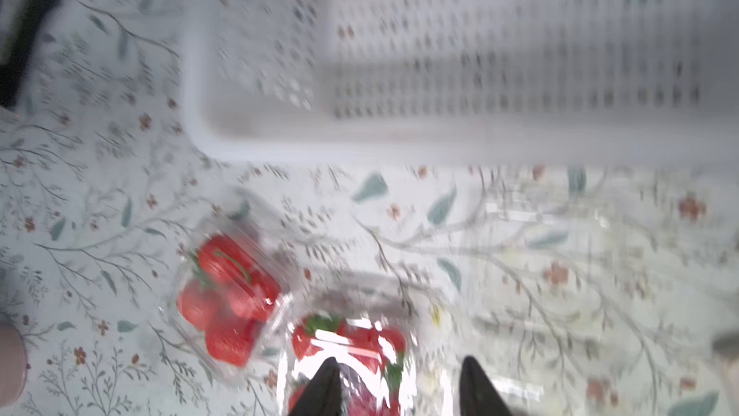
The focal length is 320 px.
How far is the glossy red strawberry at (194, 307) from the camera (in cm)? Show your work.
Real size ~ 3.2 cm
Edge pixels: (186, 319), (209, 289)
Size in the image = sqrt((209 - 186)**2 + (319 - 289)**2) = 38 px
Distance from the camera = focal length * real size / size in the image = 320 * 3.2 / 38 = 26.9 cm
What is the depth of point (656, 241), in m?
0.21
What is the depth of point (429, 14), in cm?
25.4
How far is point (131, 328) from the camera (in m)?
0.33
